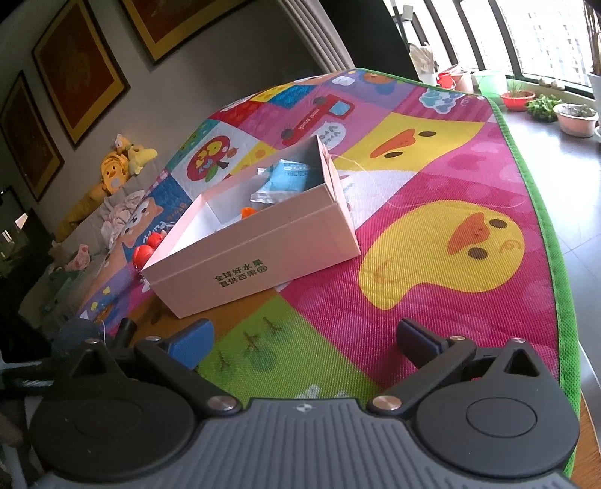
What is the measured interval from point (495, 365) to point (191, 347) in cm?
11.0

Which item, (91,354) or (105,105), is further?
(105,105)

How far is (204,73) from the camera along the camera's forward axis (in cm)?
121.3

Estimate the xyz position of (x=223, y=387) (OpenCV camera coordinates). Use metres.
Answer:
(-0.056, 0.093, 0.173)

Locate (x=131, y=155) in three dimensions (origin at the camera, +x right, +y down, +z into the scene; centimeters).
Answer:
(-105.7, -59.8, 140.2)

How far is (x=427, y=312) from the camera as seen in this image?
15.1cm

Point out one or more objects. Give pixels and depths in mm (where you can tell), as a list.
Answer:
- blue packet (285,177): 276 mm
- white cardboard box (263,244): 215 mm
- colourful play mat (432,180): 252 mm
- red toy (145,253)

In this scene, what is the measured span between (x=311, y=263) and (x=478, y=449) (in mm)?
193

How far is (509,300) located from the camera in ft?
0.412

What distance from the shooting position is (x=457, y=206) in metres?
0.206

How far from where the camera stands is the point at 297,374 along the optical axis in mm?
159

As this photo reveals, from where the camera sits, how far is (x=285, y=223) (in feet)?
0.675

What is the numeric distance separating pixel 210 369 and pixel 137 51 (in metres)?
1.815

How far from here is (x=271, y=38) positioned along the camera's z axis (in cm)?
110.9

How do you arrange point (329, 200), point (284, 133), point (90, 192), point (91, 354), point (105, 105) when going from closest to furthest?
point (91, 354), point (329, 200), point (284, 133), point (105, 105), point (90, 192)

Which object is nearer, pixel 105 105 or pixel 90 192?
pixel 105 105

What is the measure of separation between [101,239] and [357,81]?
183.4 cm

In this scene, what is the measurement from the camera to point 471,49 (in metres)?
2.038
